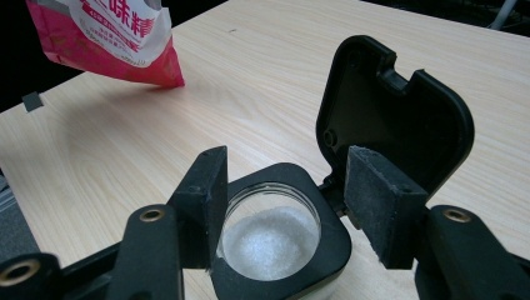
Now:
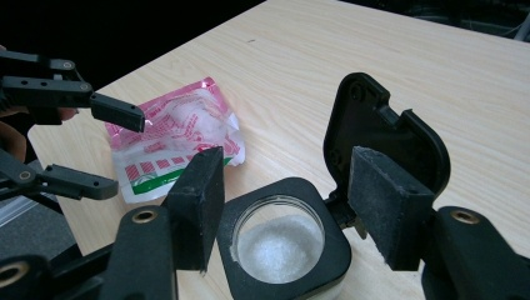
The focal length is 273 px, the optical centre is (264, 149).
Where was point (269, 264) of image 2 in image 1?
[258, 259]
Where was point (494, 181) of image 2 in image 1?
[485, 167]
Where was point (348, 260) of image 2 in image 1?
[348, 250]
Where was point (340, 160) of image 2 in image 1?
[335, 141]
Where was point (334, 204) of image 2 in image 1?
[329, 190]
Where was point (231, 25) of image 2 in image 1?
[211, 15]
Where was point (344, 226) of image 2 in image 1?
[341, 214]
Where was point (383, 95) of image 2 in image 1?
[388, 57]
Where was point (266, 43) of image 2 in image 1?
[249, 32]
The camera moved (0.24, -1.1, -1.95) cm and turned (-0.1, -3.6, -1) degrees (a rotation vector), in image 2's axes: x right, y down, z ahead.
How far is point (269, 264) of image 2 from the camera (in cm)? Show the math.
In image 1: (258, 259)
Lens distortion: small
With the camera's turn undone = (258, 259) rotated by (0.1, 3.6, 1) degrees = (273, 259)
Shift in y = 259 - 264 = -5 px, too small to triangulate
Estimated depth ≈ 17.8 cm
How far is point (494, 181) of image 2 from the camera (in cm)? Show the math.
In image 1: (485, 167)
Lens distortion: small
With the camera's turn undone = (485, 167) rotated by (0.1, 3.6, 1) degrees = (515, 172)
Shift in x = 515 - 494 = 21 px
Pixels from centre = 515 - 264 = 251 px
Depth = (focal length × move right - pixels from centre × move ahead) / shift = (273 × 0.24 - 251 × (-1.95)) / 21 = (65.52 - (-489.45)) / 21 = 554.97 / 21 = 26.4 cm
